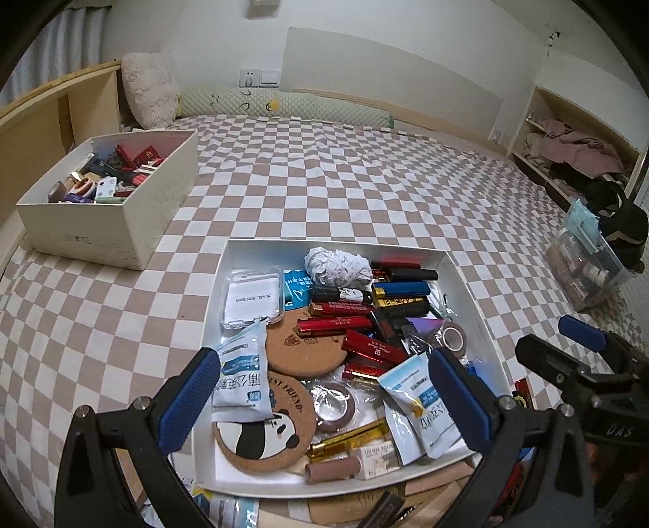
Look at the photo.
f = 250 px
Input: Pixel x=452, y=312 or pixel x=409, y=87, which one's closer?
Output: Pixel x=452, y=312.
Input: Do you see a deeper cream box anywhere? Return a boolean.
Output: True
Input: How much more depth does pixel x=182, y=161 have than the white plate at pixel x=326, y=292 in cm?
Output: The camera can't see the white plate from here.
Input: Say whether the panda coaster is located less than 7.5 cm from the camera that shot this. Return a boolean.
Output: False
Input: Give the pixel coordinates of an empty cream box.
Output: This image doesn't seem to have an empty cream box in it.
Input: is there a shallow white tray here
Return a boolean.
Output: True
